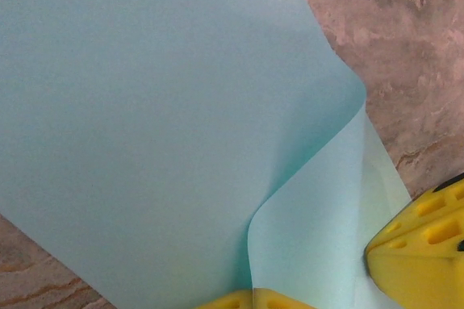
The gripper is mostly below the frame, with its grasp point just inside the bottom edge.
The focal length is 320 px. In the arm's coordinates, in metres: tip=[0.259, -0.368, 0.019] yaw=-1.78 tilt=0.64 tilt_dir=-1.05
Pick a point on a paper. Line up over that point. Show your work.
Paper: pixel (150, 117)
Spot straight below the gripper: (247, 305)
Gap right in the picture ~ -0.028 m
Gap up in the picture ~ 0.053 m
Picture right, in the arm's axes = (cos(yaw), sin(yaw)) = (cos(-1.78), sin(-1.78)) = (-0.208, -0.978)
Picture up, in the arm's axes = (-sin(yaw), cos(yaw)) = (0.978, -0.208)
Move = gap right * picture right + gap up * picture up = -0.028 * (-0.208, -0.978) + 0.053 * (0.978, -0.208) = (0.058, 0.016) m
Target = tip + move = (0.259, -0.368) + (0.058, 0.016) = (0.317, -0.352) m
Distance to move = sqrt(0.058**2 + 0.016**2) = 0.060 m
Already lined up (within 0.02 m)? 0.060 >= 0.02, so no
